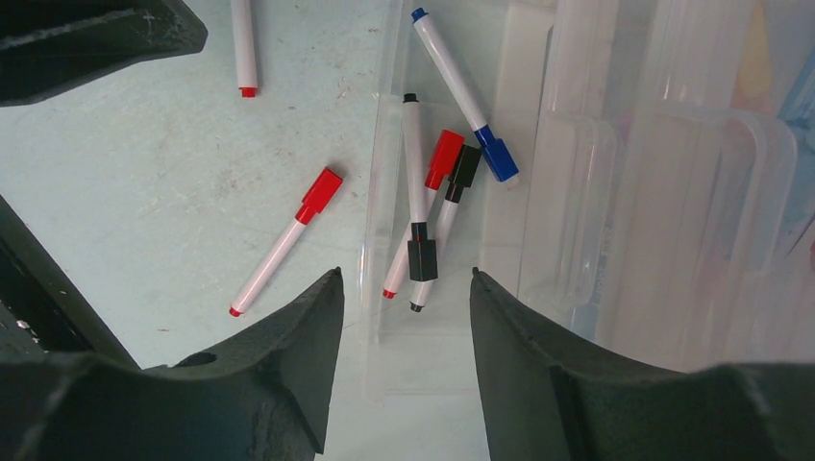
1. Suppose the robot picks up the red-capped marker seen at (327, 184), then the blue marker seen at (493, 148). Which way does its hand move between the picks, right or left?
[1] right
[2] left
[1] right
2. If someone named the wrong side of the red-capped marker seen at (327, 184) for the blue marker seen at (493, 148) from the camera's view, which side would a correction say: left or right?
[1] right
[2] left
[1] right
